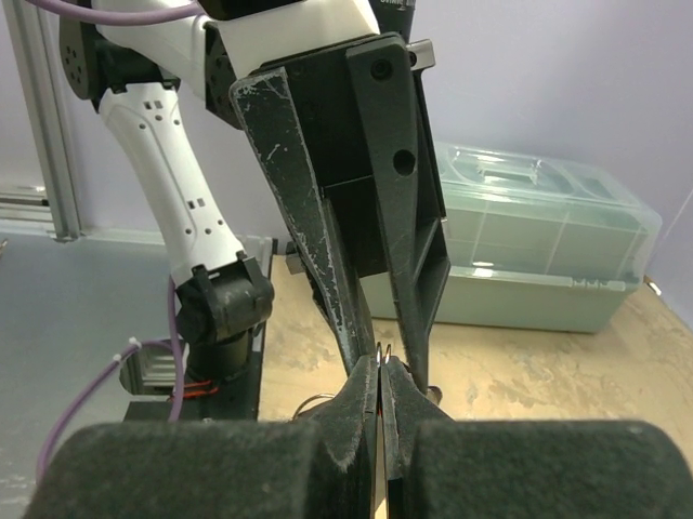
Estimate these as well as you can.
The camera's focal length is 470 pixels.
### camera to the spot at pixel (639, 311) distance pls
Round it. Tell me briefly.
Close to 78 centimeters.

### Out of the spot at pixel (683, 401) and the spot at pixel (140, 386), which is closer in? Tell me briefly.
The spot at pixel (140, 386) is the nearer one.

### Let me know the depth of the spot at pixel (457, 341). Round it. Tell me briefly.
Close to 66 centimeters.

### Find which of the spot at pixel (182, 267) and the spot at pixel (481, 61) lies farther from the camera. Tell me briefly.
The spot at pixel (481, 61).

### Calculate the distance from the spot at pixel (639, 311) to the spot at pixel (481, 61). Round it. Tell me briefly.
My estimate is 51 centimeters.

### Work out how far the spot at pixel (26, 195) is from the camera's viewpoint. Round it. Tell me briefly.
It's about 79 centimeters away.

